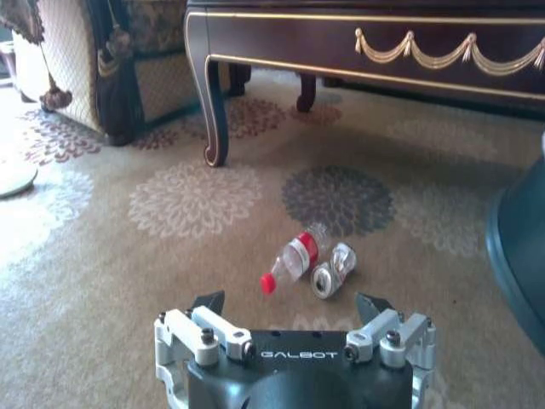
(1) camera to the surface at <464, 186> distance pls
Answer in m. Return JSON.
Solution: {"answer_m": 0.941}
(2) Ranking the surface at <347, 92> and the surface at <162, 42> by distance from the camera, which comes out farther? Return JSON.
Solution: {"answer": "surface at <347, 92>"}
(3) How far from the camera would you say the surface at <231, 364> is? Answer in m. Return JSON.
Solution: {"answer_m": 0.119}
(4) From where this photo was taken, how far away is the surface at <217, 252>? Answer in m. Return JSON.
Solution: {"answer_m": 0.725}
